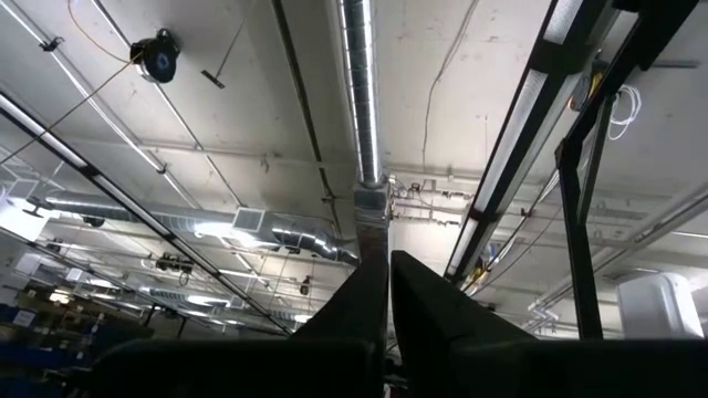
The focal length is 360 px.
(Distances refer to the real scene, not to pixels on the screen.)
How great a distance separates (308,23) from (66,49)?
156.5cm

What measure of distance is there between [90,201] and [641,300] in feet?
17.326

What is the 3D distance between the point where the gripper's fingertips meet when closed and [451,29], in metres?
1.989

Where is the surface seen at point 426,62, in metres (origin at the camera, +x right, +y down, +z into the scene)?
(0.387, -0.782, 1.996)

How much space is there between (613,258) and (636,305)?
498mm

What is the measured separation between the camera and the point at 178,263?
4663 mm

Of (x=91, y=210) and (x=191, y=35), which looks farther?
(x=91, y=210)

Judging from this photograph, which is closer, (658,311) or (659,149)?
(659,149)

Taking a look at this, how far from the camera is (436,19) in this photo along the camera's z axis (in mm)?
1791

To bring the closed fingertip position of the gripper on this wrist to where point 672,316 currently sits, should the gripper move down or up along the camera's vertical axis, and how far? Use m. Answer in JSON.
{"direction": "down", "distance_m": 0.927}

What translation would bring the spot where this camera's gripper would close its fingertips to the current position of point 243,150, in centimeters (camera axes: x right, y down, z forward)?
(-89.8, -42.3, 269.9)

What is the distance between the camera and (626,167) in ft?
7.741

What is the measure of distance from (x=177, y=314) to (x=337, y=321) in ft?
19.246

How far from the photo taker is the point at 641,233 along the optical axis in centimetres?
282.8

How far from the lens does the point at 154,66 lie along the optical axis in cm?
201.9

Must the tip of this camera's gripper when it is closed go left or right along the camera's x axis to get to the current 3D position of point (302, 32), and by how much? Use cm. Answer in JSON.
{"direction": "left", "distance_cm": 30.3}

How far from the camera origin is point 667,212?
2568 millimetres

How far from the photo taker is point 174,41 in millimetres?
2064

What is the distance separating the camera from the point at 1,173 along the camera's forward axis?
3.387 m

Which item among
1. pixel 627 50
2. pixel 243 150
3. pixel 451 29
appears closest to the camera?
pixel 627 50

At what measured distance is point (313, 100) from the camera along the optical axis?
2.291 meters

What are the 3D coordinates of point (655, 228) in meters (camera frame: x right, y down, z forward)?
(2.281, 0.199, 2.709)

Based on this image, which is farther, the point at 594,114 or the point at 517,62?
the point at 517,62

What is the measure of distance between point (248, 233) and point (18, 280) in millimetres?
3099

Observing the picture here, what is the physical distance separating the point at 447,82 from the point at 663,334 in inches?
109.76

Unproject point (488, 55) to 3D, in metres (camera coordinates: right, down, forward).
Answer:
(0.701, -0.784, 1.905)

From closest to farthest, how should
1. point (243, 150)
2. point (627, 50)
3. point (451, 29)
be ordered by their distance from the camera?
point (627, 50)
point (451, 29)
point (243, 150)
